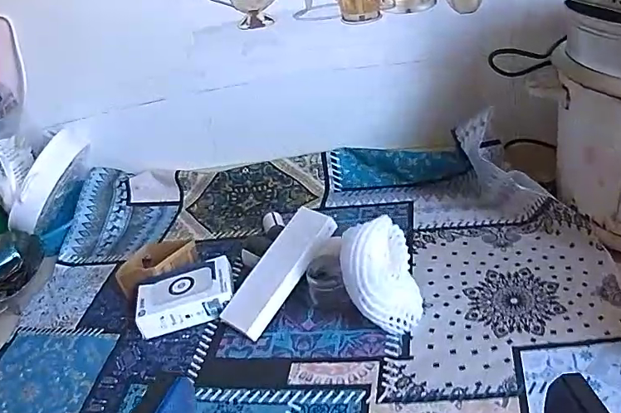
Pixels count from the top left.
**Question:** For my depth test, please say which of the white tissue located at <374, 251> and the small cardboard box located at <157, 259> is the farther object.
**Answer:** small cardboard box

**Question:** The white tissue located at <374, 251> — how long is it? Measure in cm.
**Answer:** 10.5

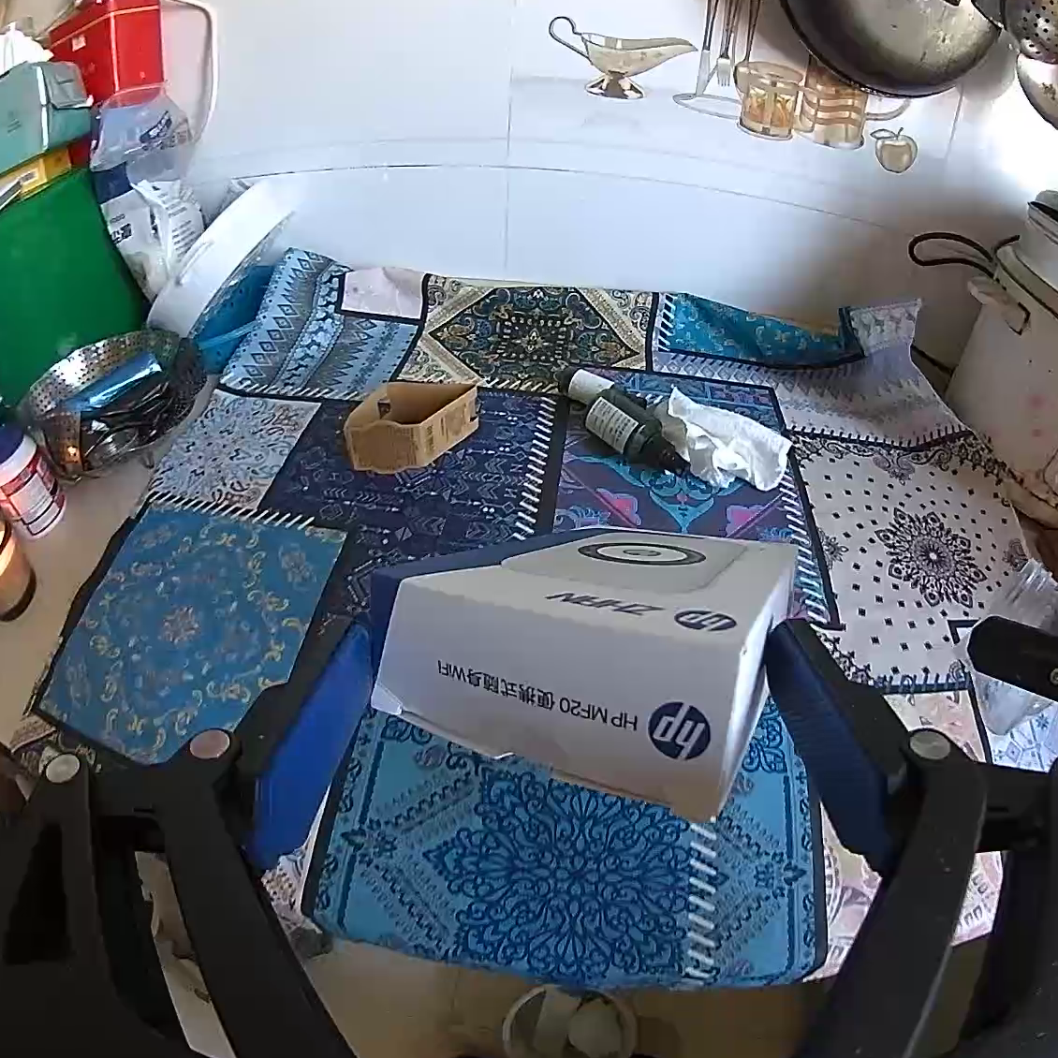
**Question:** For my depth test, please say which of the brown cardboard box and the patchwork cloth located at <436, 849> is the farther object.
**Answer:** brown cardboard box

